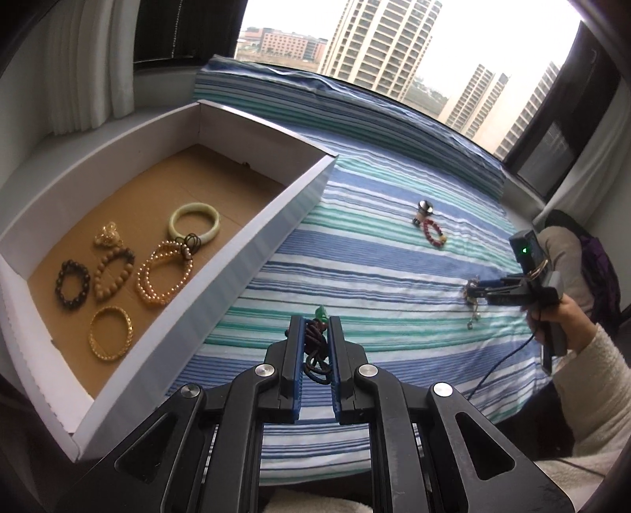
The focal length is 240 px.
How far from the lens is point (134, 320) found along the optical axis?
0.219 meters

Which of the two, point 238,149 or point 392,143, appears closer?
point 238,149

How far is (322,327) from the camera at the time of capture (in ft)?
0.398

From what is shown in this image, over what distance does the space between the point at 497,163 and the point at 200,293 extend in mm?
1135

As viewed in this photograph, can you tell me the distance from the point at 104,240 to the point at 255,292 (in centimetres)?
24.0

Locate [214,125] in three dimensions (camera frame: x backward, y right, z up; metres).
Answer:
(-0.386, -0.189, 0.261)

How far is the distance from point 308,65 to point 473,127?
0.718m

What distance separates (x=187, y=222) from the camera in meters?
0.314

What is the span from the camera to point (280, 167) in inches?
15.58

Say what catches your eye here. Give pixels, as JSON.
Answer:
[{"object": "wide window", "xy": [395, 51]}]

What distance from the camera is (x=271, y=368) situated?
2.95 inches

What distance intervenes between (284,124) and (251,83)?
15.4 cm

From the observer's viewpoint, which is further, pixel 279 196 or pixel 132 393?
pixel 279 196

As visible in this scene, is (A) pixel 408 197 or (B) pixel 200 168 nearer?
(B) pixel 200 168

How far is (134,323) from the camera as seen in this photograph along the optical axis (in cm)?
21.7

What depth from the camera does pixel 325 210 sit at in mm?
414

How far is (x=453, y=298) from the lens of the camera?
38.4 cm

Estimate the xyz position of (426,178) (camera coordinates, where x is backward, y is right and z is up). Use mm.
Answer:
(-633, 336, 245)
